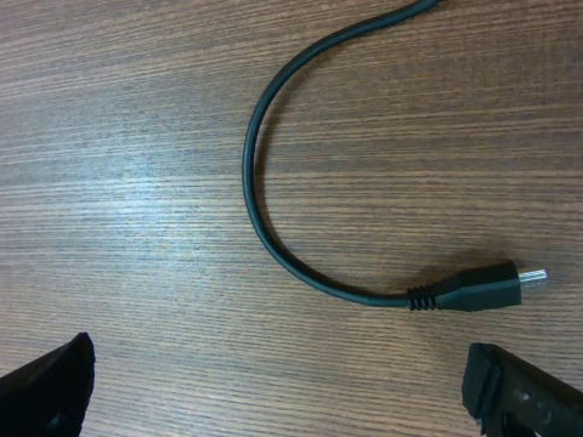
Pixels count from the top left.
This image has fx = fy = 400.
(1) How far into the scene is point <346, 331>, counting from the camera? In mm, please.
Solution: 184 mm
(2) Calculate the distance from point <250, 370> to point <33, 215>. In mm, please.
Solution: 164 mm
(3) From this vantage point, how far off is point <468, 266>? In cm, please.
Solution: 17.0 cm
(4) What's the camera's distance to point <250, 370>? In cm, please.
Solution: 19.7 cm
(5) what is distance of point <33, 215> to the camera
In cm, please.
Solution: 23.8 cm
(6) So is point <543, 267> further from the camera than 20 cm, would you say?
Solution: No
